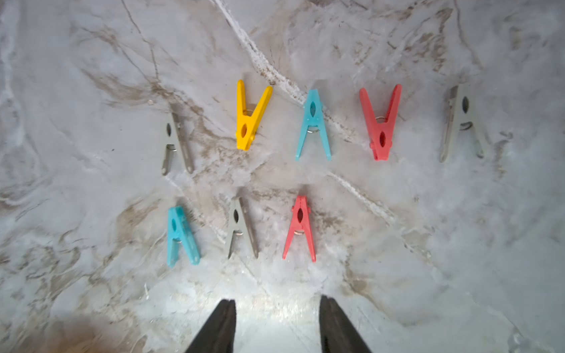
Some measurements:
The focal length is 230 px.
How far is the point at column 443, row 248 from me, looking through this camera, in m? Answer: It's roughly 0.191 meters from the lens.
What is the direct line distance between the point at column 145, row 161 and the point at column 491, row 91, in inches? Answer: They're about 12.1 inches apart.
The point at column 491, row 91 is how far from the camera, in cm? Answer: Around 17.9 centimeters.
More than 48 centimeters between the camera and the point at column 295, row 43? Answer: nope
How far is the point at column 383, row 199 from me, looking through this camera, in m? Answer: It's roughly 0.195 meters from the lens.
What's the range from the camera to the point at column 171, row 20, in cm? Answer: Looks like 21.0 centimeters.
